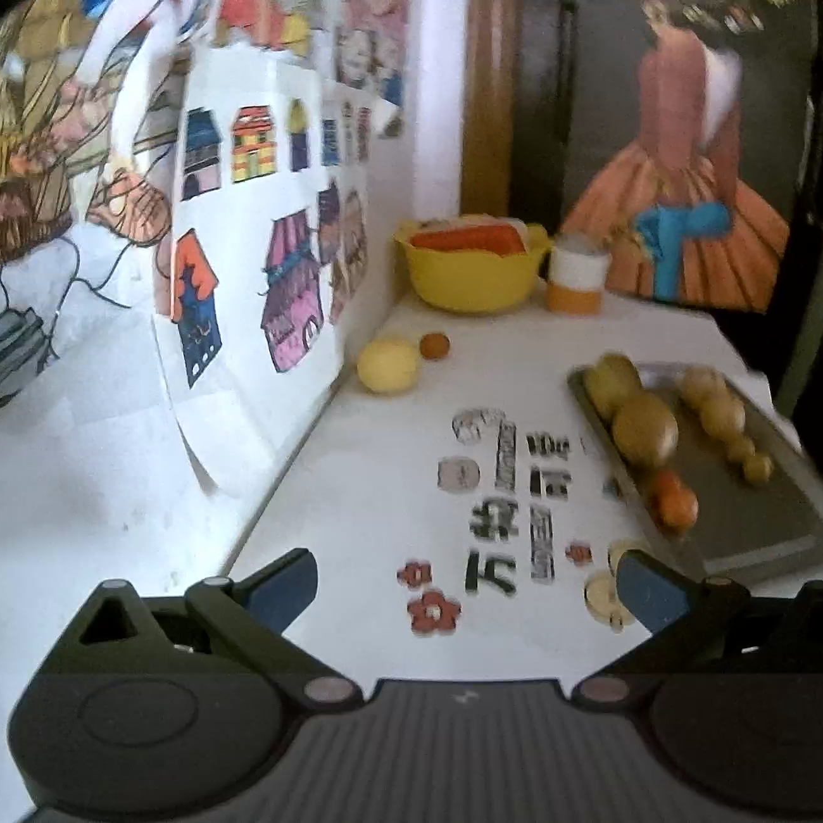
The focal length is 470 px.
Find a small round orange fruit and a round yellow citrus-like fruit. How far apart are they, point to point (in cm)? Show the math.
Small round orange fruit: at (435, 345), depth ≈ 50.5 cm
Round yellow citrus-like fruit: at (389, 366), depth ≈ 43.1 cm
Gap in the image plane ≈ 5.1 cm
Depth gap = 50.5 - 43.1 = 7.4 cm
Straight-line distance = sqrt(gap in the image plane^2 + depth gap^2) = sqrt(5.1^2 + 7.4^2) = 9.0 cm
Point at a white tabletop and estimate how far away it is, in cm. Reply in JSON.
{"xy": [514, 354], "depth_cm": 53.2}
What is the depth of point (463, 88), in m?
0.56
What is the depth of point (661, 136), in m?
0.77
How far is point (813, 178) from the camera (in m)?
0.79
